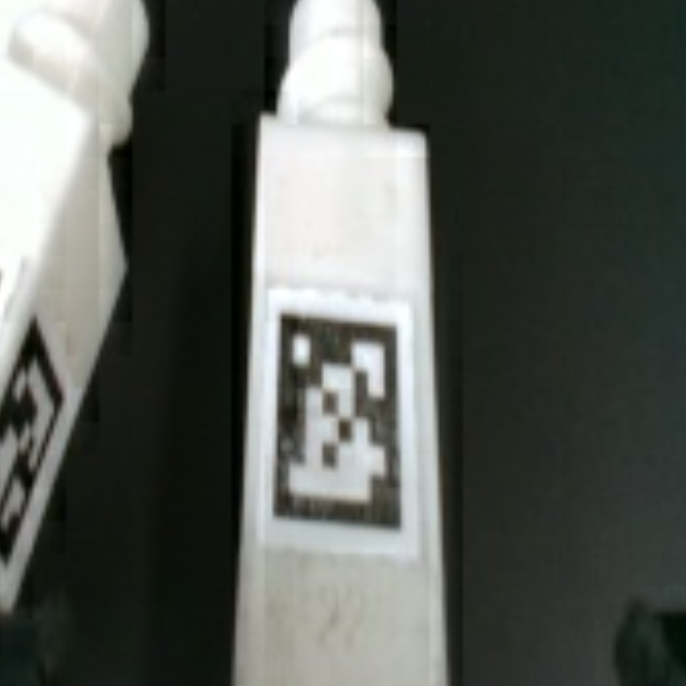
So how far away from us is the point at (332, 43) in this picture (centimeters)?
Roughly 12.7 cm from the viewpoint.

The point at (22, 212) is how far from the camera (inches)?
4.2 in.

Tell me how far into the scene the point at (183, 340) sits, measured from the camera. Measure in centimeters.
Depth: 13.6 cm.

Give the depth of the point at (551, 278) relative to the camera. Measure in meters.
Maybe 0.152 m.

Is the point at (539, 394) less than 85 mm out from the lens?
No.

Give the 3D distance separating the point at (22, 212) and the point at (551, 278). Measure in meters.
Close to 0.111 m.

